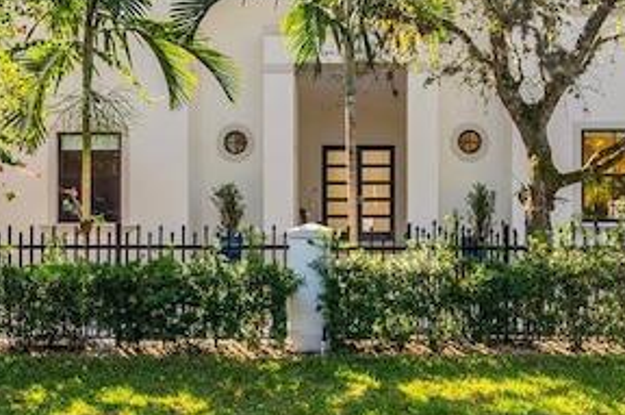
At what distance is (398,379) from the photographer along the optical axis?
696 centimetres

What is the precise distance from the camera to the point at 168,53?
9712 mm

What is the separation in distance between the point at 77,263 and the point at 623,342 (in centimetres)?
527

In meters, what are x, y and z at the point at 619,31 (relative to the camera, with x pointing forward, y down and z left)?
(9.09, -1.97, -3.44)

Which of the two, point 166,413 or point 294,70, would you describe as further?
point 294,70

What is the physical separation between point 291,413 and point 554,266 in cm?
315

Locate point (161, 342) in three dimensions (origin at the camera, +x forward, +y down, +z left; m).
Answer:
(8.17, 1.26, 1.41)

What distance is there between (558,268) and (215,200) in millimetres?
8897

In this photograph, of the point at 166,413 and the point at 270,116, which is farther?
the point at 270,116

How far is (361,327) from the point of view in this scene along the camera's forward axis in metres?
7.94

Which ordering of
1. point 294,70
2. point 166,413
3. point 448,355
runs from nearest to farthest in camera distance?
point 166,413 → point 448,355 → point 294,70

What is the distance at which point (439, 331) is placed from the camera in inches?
313

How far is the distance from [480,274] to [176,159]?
895 cm

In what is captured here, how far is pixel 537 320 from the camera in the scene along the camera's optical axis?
801cm

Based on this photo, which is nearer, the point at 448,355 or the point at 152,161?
the point at 448,355

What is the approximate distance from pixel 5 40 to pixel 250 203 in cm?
615

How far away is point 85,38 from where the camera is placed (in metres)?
8.53

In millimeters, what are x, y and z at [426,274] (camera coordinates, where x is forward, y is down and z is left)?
(7933, 631, -1084)

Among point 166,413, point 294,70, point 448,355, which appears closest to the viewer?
point 166,413

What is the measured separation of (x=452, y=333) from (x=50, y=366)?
3619 millimetres

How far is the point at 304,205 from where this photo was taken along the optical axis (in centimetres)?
1792

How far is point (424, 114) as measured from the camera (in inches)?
597

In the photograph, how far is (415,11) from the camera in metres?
8.88
